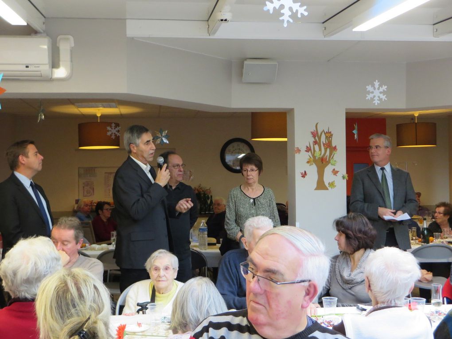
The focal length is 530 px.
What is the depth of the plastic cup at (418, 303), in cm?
303.7
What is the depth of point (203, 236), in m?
6.30
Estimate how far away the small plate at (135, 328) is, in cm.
290.0
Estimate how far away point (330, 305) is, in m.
3.17
